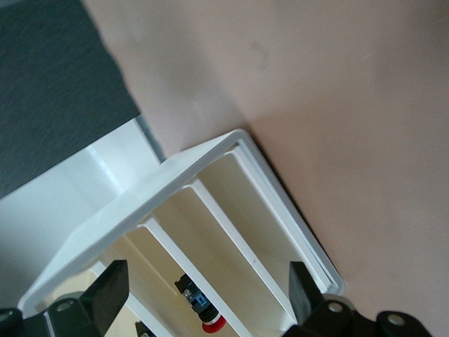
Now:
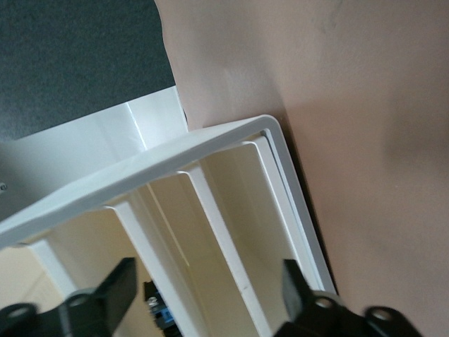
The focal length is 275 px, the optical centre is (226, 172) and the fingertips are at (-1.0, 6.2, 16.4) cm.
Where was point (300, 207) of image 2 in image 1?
[283, 196]
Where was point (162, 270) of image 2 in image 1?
[192, 266]
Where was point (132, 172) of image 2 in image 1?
[150, 195]
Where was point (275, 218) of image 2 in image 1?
[265, 210]
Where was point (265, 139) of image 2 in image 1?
[239, 147]
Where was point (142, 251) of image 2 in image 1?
[173, 253]
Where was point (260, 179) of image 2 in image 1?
[243, 180]
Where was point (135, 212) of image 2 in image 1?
[160, 224]
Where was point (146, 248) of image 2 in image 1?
[175, 250]
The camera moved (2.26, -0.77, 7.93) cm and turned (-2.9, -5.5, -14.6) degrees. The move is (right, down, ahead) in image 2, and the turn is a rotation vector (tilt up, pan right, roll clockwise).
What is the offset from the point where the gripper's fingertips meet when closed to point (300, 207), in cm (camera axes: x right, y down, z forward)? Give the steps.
In image 1: (283, 196)
Lens distortion: small
Corrected for the turn = (283, 196) rotated by (2.9, 5.5, 14.6) degrees = (304, 200)
Disparity in y = 200 - 207 = -7 px, too small to triangulate
Depth ≈ 27.0 cm
Right of the camera = (x - centre x) · depth / focal length = (300 - 226) · 27.0 / 275 = 7.3 cm
Down from the camera = (y - centre y) · depth / focal length = (207 - 172) · 27.0 / 275 = 3.4 cm
Offset = (right, down, depth) - fingertips = (7.3, 3.4, 27.0) - (-1.0, 6.2, 16.4) = (8.3, -2.8, 10.6) cm
Between the fingers? no
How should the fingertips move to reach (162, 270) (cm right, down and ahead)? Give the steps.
In image 1: (192, 266)
Lens distortion: small
Corrected for the turn = (192, 266) rotated by (2.9, 5.5, 14.6) degrees = (198, 242)
Disparity in x = 198 - 162 = 36 px
Pixels from centre = 198 - 226 = -28 px
Depth = (focal length · move right - pixels from centre · move ahead) / disparity = (275 · 2.26 - (-28) · 7.93) / 36 = (621.5 - (-222.04)) / 36 = 843.54 / 36 = 23.4 cm
Right of the camera = (x - centre x) · depth / focal length = (162 - 226) · 23.4 / 275 = -5.4 cm
Down from the camera = (y - centre y) · depth / focal length = (270 - 172) · 23.4 / 275 = 8.3 cm
Offset = (right, down, depth) - fingertips = (-5.4, 8.3, 23.4) - (-1.0, 6.2, 16.4) = (-4.4, 2.1, 7.0) cm
Between the fingers? no
